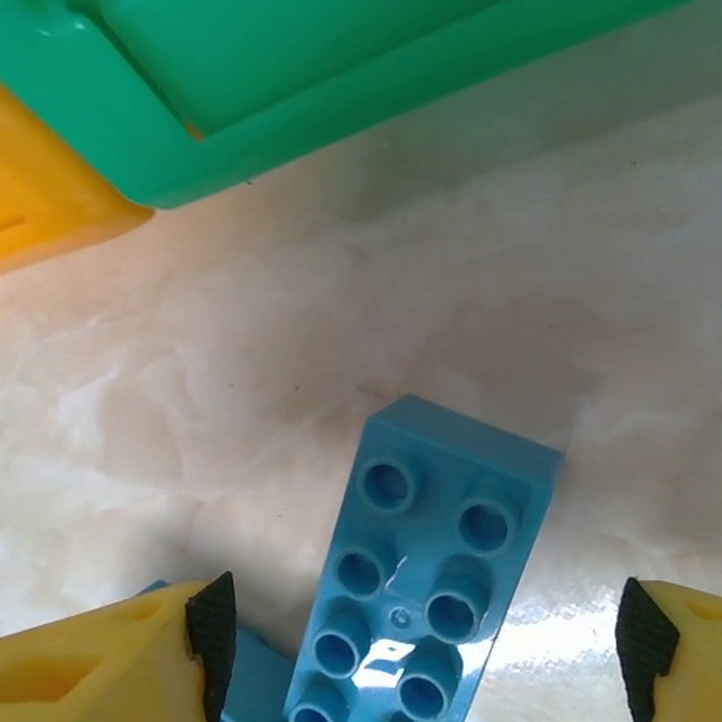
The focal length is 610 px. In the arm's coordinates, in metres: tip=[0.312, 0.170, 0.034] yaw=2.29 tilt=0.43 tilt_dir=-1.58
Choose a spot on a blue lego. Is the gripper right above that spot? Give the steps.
Blue lego: pixel (436, 576)
Spot straight below the gripper: (434, 595)
Gap right in the image ≈ 0.001 m
Gap up in the image ≈ 0.002 m
Image right, in the arm's axes = (cos(yaw), sin(yaw)) = (cos(2.29), sin(2.29)) = (-0.659, 0.752)
Image up, in the arm's axes = (-sin(yaw), cos(yaw)) = (-0.752, -0.659)
Move = gap right · image right + gap up · image up = 0.001 · (-0.659, 0.752) + 0.002 · (-0.752, -0.659) = (-0.002, -0.001) m
Target = tip + move = (0.312, 0.170) + (-0.002, -0.001) = (0.310, 0.169) m
Length of the move = √((-0.002)² + (-0.001)²) = 0.002 m
Lined up (within 0.02 m)? 0.002 < 0.02, so yes
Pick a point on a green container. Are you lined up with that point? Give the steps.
Green container: pixel (311, 94)
Spot straight below the gripper: (434, 595)
Gap right in the image ≈ -0.011 m
Gap up in the image ≈ 0.072 m
Image right, in the arm's axes = (cos(yaw), sin(yaw)) = (cos(2.29), sin(2.29)) = (-0.659, 0.752)
Image up, in the arm's axes = (-sin(yaw), cos(yaw)) = (-0.752, -0.659)
Move = gap right · image right + gap up · image up = -0.011 · (-0.659, 0.752) + 0.072 · (-0.752, -0.659) = (-0.047, -0.056) m
Target = tip + move = (0.312, 0.170) + (-0.047, -0.056) = (0.265, 0.114) m
Length of the move = √((-0.047)² + (-0.056)²) = 0.073 m
Lined up (within 0.02 m)? 0.073 ≥ 0.02, so no
